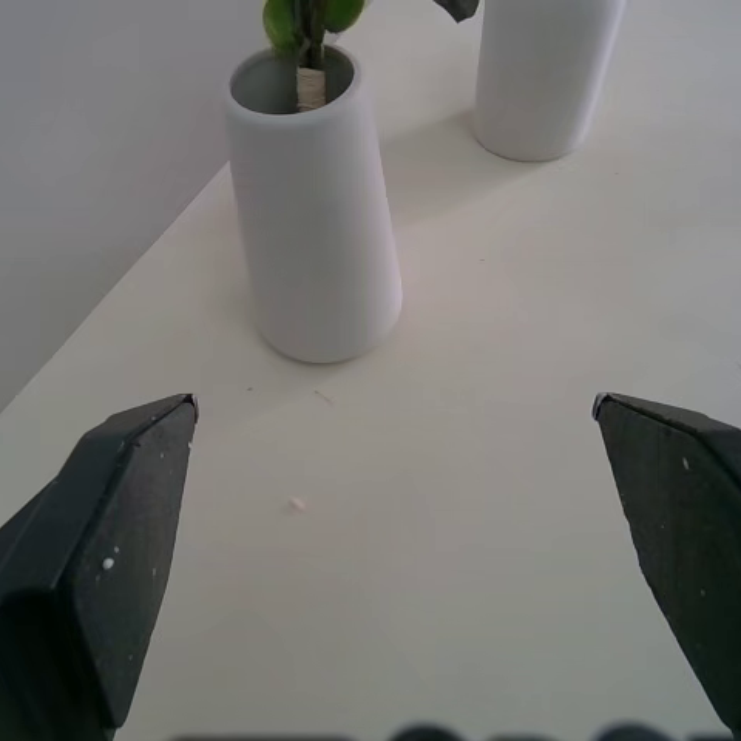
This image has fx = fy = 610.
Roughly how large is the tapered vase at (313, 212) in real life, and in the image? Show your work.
Physical size ≈ 14.1 cm
Endpoints: (288, 58), (338, 361)
Size in pixels = √((338 - 288)² + (361 - 58)²) = 307 px
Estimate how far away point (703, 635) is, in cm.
7.5
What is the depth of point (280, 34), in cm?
23.1
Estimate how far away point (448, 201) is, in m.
0.381
